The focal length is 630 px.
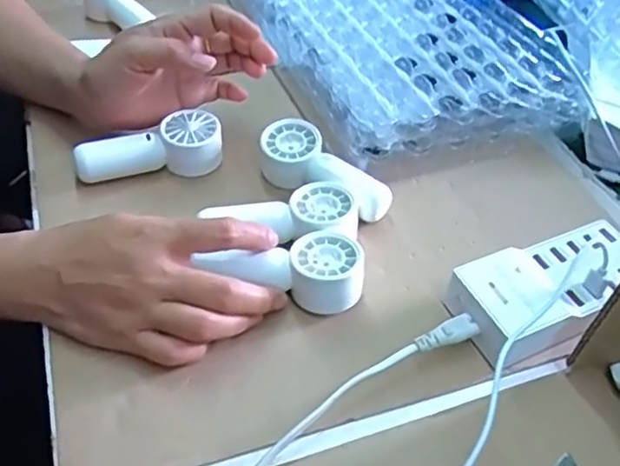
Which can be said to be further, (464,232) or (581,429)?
(464,232)

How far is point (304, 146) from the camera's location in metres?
0.486

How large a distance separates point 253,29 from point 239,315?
213mm

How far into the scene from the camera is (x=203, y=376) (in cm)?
37.3

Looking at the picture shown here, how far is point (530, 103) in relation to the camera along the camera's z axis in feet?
1.712

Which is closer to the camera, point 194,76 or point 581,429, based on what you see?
point 581,429

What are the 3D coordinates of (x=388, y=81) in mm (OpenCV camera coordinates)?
(66, -128, 531)

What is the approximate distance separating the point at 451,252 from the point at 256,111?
20.3 centimetres

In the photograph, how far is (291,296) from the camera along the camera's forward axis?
0.410 meters

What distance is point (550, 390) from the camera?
1.240 ft

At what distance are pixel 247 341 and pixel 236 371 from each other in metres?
0.022

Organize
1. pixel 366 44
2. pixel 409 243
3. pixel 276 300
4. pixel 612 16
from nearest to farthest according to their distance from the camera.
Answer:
pixel 276 300 → pixel 409 243 → pixel 366 44 → pixel 612 16

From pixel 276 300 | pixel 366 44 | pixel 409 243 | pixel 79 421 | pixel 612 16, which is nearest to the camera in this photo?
pixel 79 421

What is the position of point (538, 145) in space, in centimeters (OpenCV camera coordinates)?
(19.2, -7.3, 53.0)

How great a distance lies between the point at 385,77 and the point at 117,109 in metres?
0.222

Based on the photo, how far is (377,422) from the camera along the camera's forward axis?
35.9cm

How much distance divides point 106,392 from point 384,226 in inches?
8.86

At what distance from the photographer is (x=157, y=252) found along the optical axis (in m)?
0.364

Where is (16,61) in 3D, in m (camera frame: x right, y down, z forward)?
(-0.239, -0.140, 0.514)

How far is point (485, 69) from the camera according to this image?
551mm

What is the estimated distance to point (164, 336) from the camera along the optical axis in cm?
36.4

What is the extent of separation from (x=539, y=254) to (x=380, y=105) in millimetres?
168

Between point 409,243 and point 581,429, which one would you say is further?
point 409,243
